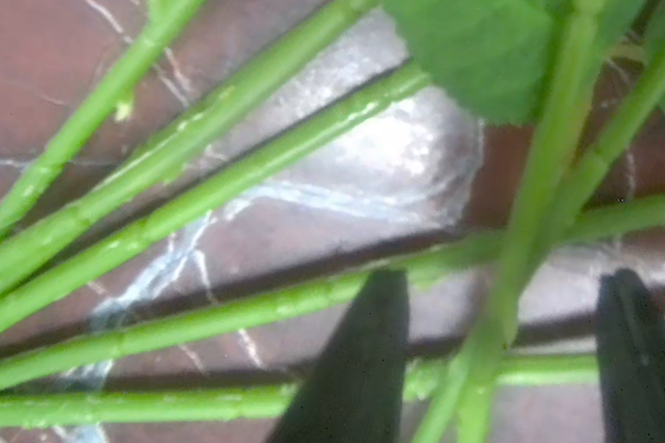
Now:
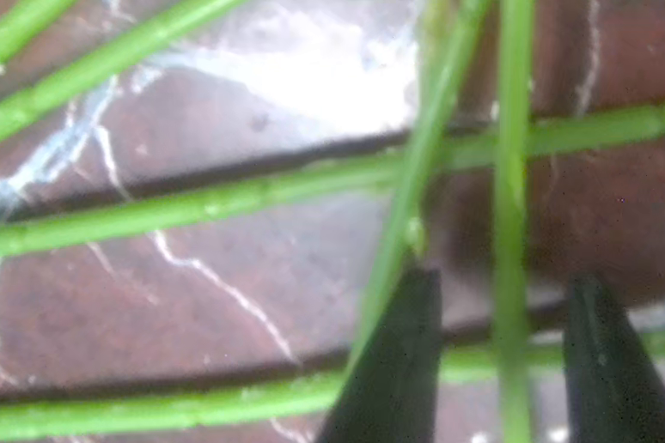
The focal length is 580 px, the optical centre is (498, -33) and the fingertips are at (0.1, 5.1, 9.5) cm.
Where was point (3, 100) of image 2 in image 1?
[119, 232]
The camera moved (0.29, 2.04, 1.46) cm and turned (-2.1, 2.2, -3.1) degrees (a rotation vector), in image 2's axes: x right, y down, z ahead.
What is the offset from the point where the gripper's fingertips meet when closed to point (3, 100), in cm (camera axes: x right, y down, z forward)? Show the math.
In image 1: (119, 232)
Lens distortion: small, but non-square pixels can throw off triangulation
Depth by eye ≈ 10.9 cm
Right of the camera ≈ -9.3 cm
Down from the camera ≈ 2.3 cm
Offset = (right, down, depth) - fingertips = (-9.3, 2.3, 10.9) - (0.1, 5.1, 9.5) = (-9.4, -2.8, 1.4) cm
Between the fingers? no
